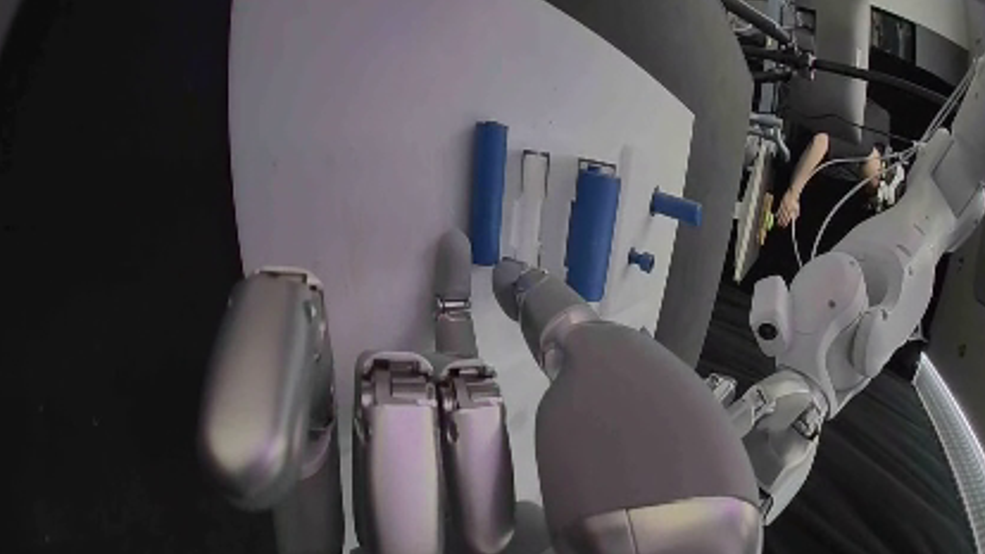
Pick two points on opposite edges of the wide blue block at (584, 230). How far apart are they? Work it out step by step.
Real size ~ 2.5 cm
Opposite edges: (568, 228), (613, 234)
Size in pixels = sqrt((613 - 568)**2 + (234 - 228)**2) = 45 px
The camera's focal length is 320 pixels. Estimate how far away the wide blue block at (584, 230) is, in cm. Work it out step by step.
Distance from the camera = focal length * real size / size in pixels = 320 * 2.5 / 45 = 17.8 cm
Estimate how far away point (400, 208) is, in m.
0.120
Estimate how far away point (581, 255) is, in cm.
16.8
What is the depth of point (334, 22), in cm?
7.9
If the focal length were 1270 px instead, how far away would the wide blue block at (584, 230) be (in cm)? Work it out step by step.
Distance from the camera = focal length * real size / size in pixels = 1270 * 2.5 / 45 = 70.6 cm
